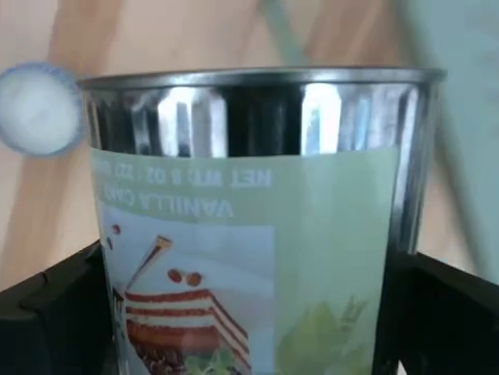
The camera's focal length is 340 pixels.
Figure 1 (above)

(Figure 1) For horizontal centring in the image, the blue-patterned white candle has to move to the right.
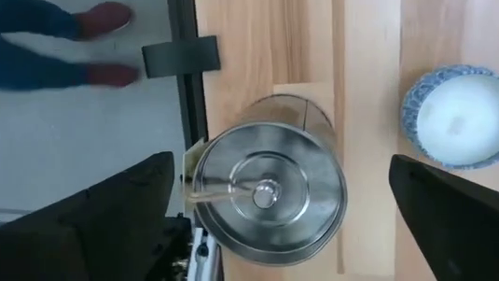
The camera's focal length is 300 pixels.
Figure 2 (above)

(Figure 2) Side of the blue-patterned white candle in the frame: right.
